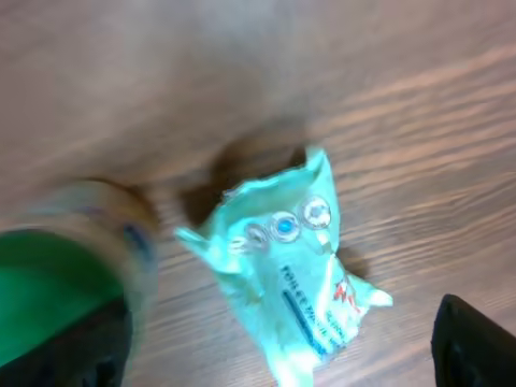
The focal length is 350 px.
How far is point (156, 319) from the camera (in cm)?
19.9
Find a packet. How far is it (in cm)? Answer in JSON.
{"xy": [287, 273], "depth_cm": 15.5}
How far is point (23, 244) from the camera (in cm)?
10.6
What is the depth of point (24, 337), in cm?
9.3
